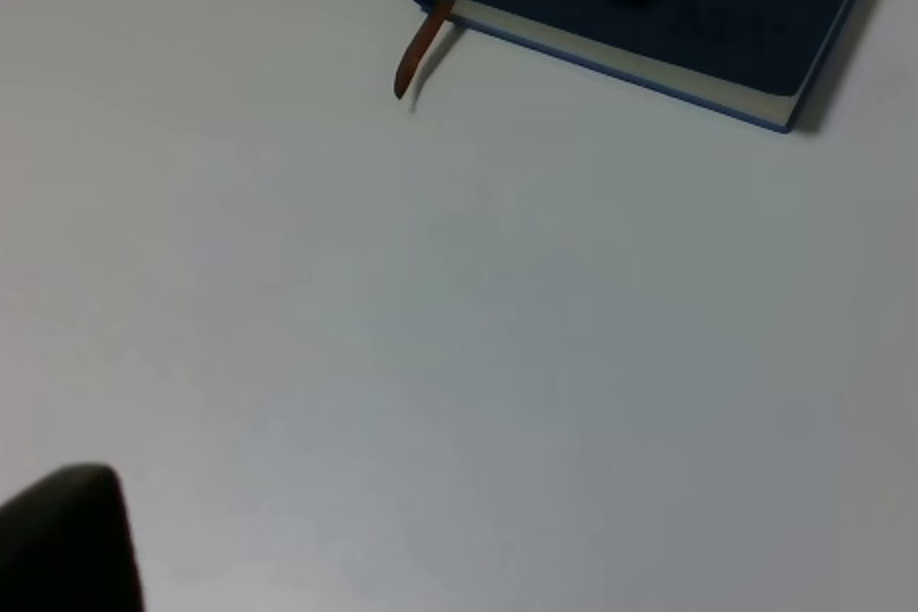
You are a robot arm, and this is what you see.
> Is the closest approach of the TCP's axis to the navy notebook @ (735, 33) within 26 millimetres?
nope
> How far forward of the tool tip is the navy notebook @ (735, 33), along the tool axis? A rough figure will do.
Close to 31 centimetres.
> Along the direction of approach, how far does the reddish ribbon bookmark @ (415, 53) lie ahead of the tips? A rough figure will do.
Approximately 32 centimetres.
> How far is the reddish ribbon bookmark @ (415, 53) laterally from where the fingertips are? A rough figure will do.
Looks like 6 centimetres to the left.
